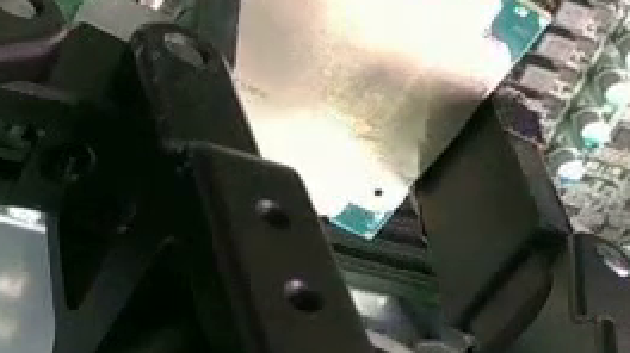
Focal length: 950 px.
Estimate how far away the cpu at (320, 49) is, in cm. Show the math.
Real size: about 4.2 cm
Edges: (239, 3), (458, 129)
Size in the image = sqrt((458 - 239)^2 + (129 - 3)^2) = 253 px
Depth = focal length * real size / size in the image = 950 * 4.2 / 253 = 15.8 cm
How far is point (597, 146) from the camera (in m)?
0.285
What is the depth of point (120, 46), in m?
0.120
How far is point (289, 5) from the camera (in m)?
0.144
